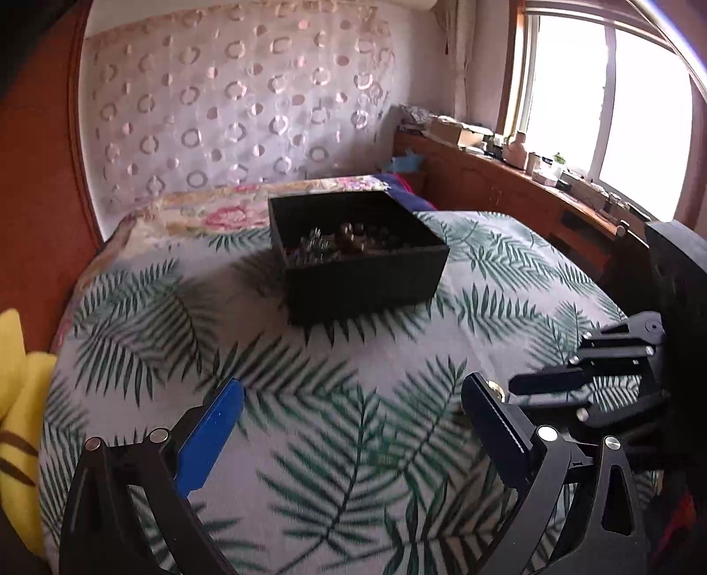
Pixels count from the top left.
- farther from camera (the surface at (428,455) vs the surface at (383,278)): The surface at (383,278)
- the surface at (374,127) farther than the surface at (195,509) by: 176 centimetres
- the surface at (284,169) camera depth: 185 centimetres
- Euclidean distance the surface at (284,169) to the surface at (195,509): 212 centimetres
